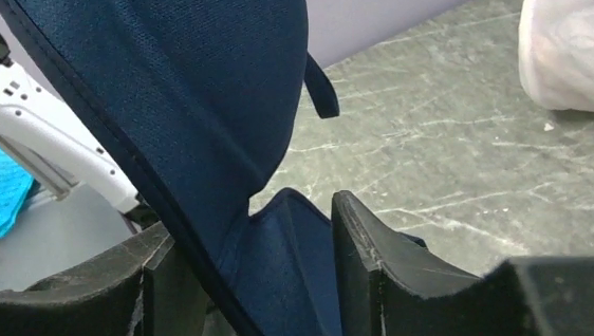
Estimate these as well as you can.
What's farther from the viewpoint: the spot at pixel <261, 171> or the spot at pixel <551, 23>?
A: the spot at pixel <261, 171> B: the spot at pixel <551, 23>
B
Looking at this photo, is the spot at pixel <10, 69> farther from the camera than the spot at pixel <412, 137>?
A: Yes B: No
B
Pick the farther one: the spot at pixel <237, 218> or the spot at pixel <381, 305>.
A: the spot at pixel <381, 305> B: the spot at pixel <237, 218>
B
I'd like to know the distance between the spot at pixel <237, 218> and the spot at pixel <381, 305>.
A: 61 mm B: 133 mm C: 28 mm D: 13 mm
A
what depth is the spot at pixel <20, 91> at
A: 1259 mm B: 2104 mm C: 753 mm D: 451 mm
D
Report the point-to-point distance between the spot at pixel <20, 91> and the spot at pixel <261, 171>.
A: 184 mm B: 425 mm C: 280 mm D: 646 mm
B
